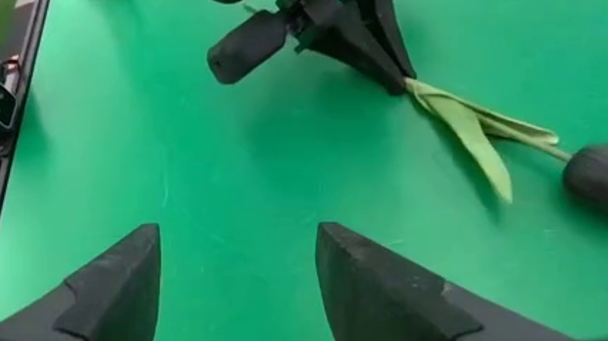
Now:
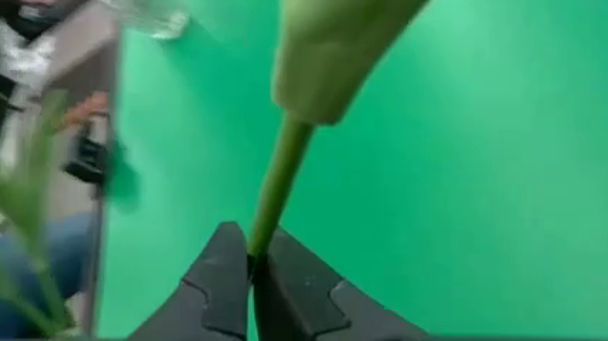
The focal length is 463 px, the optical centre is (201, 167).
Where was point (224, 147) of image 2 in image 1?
[175, 118]
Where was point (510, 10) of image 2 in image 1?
[512, 23]
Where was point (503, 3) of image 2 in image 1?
[504, 15]
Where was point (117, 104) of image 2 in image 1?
[37, 53]
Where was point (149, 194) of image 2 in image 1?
[68, 161]
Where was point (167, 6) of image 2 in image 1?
out of view
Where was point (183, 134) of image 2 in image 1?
[121, 97]
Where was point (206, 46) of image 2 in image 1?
[160, 6]
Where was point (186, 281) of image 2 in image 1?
on the gripper
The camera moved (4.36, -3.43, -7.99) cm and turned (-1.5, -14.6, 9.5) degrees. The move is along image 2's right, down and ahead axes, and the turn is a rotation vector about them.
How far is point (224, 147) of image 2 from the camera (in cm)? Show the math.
Same point in image 1: (175, 118)
Lens distortion: small
With the camera's turn undone = (175, 118) rotated by (1.5, 14.6, -9.5) degrees = (285, 100)
Disparity in x = 285 - 224 = 61 px
Pixels from centre = 285 - 201 = 84 px
Depth = (focal length * move right - pixels from centre * move ahead) / disparity = (463 * 4.36 - 84 * (-7.99)) / 61 = (2018.68 - (-671.16)) / 61 = 2689.84 / 61 = 44.1 cm
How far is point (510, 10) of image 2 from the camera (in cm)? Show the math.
Same point in image 1: (512, 23)
Lens distortion: small
With the camera's turn undone = (512, 23) rotated by (1.5, 14.6, -9.5) degrees = (688, -101)
Disparity in x = 688 - 510 = 178 px
Pixels from centre = 688 - 201 = 487 px
Depth = (focal length * move right - pixels from centre * move ahead) / disparity = (463 * 4.36 - 487 * (-7.99)) / 178 = (2018.68 - (-3891.13)) / 178 = 5909.81 / 178 = 33.2 cm
